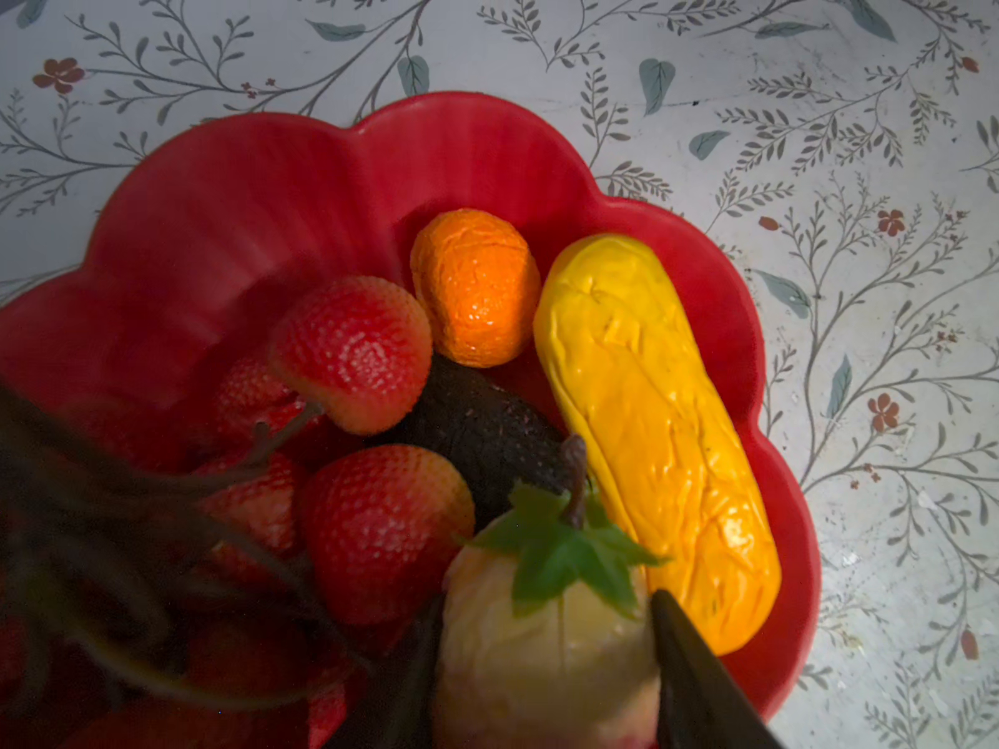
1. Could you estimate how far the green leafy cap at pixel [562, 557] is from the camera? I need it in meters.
0.079
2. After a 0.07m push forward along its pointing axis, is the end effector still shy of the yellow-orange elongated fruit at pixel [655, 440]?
no
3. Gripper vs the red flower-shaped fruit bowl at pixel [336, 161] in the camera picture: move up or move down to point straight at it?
up
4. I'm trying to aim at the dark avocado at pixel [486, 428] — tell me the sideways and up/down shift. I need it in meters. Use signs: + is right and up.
-0.017, 0.015
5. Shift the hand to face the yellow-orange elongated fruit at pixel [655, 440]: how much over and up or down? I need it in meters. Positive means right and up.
0.031, 0.021
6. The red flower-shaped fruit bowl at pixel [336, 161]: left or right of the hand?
left
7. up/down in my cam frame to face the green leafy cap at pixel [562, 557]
up
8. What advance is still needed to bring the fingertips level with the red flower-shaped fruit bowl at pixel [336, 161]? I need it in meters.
0.100
